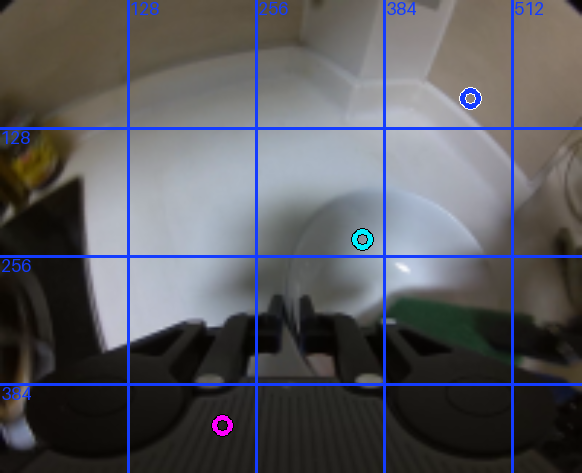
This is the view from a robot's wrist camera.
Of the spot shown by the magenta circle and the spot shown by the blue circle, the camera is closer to the spot shown by the magenta circle.
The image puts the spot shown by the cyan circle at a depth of 0.190 metres.
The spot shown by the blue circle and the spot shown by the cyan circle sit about 0.301 metres from each other.
